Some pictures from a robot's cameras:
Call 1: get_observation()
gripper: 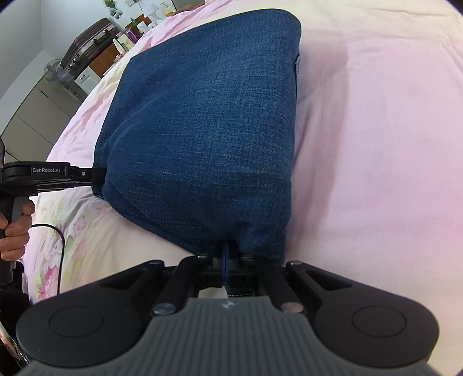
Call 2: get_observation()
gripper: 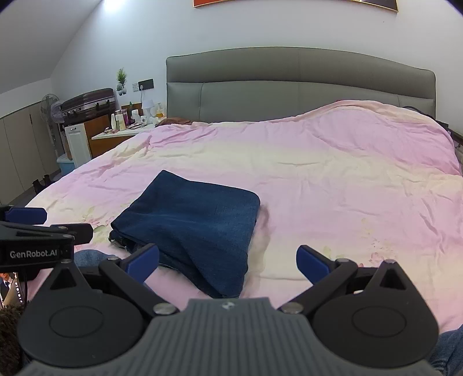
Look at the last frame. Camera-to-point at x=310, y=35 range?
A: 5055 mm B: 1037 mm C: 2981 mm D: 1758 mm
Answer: B
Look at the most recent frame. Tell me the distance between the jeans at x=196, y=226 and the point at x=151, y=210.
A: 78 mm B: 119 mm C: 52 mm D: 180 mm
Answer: B
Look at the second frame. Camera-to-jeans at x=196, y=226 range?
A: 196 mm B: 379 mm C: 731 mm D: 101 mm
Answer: B
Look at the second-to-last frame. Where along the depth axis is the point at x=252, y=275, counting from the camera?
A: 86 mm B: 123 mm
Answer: A
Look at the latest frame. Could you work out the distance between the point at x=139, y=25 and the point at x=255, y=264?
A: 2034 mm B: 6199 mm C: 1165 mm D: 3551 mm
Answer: A
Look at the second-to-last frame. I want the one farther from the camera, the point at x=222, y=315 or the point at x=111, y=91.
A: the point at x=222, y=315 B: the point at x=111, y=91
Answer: B
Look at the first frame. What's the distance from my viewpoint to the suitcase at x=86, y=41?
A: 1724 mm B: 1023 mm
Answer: B
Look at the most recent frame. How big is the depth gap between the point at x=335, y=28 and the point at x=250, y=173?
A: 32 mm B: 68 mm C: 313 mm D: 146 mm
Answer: C
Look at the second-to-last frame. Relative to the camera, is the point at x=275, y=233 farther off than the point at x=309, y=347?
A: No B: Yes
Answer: B
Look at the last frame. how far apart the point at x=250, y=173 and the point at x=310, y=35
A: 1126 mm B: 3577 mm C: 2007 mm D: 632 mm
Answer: A
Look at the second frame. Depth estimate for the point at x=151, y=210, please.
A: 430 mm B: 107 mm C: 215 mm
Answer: A
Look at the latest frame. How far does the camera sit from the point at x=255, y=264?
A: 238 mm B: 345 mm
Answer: B
